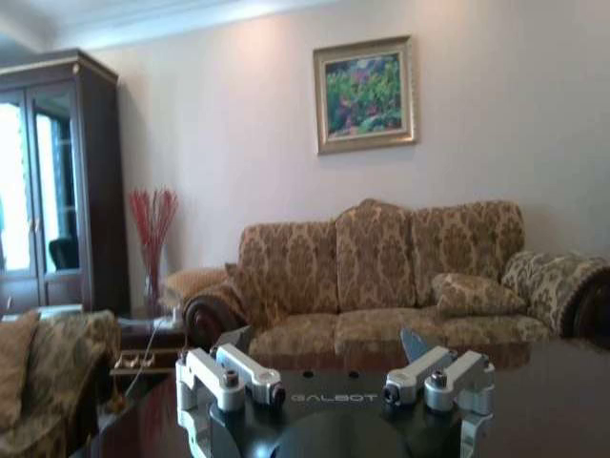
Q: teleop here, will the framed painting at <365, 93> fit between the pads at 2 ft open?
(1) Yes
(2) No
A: (2) No
